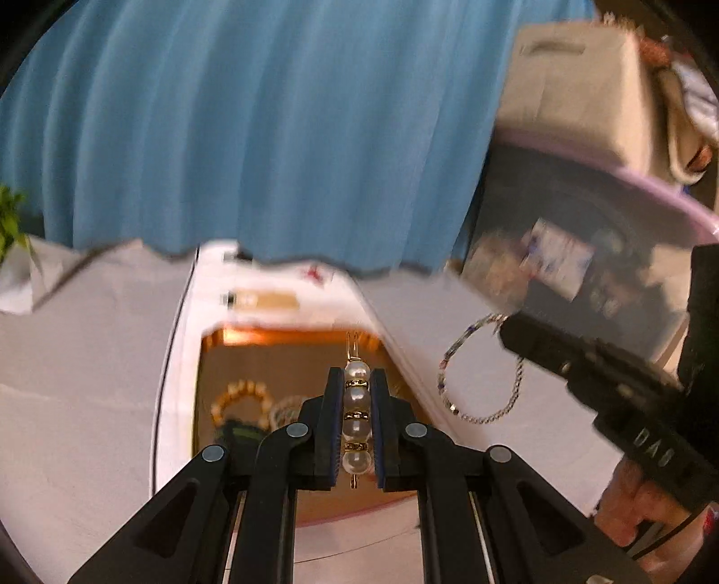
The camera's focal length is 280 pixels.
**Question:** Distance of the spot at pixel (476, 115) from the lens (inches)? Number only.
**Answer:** 18.7

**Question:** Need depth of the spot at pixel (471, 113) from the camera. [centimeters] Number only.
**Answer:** 47.8

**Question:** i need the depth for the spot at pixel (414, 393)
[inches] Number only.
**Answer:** 12.7

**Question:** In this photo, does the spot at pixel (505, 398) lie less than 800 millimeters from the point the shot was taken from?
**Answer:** yes

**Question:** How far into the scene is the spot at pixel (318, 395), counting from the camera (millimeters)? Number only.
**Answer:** 311

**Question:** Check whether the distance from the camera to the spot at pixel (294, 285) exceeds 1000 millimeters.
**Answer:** no

